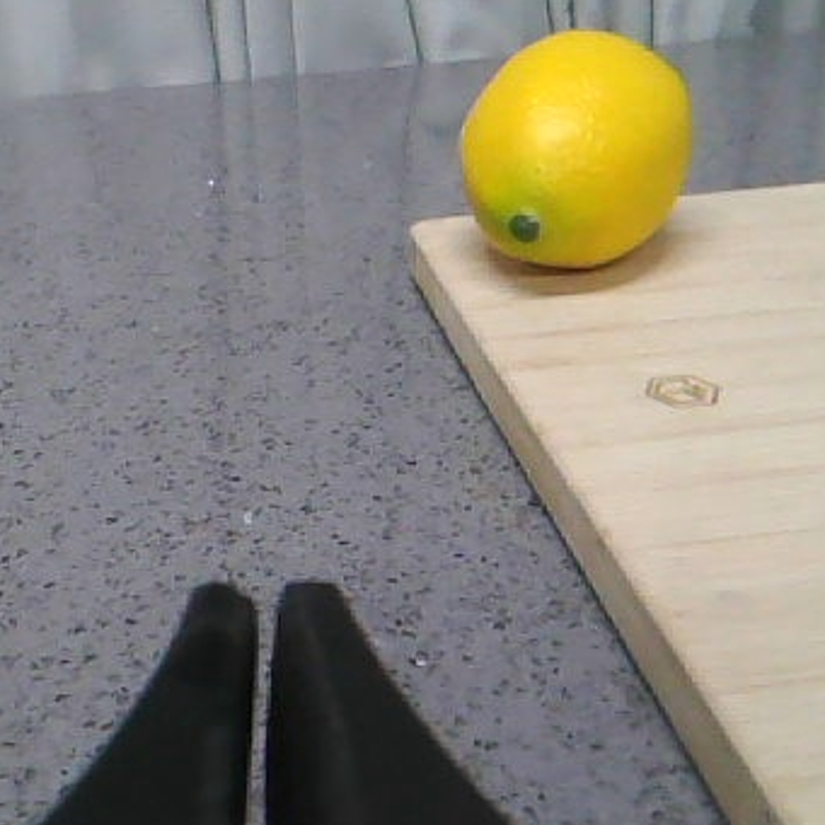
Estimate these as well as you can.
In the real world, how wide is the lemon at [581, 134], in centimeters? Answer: about 6.6 centimeters
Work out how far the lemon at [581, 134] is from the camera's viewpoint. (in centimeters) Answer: about 33.1 centimeters
